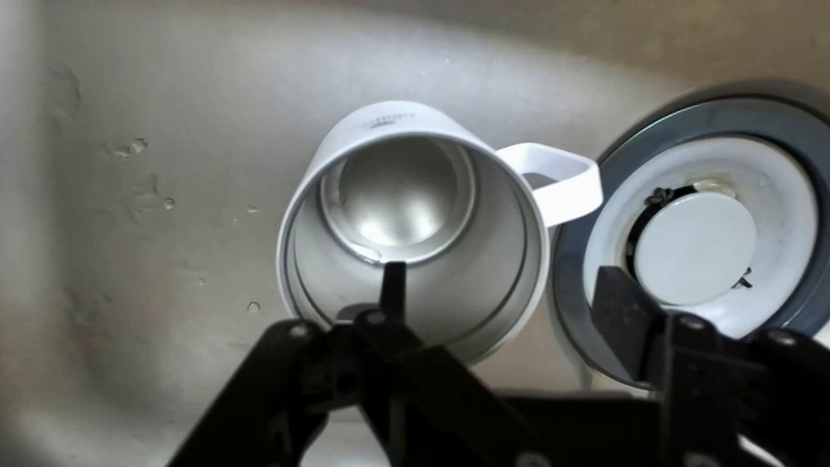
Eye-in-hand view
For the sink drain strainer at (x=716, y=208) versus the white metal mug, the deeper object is the sink drain strainer.
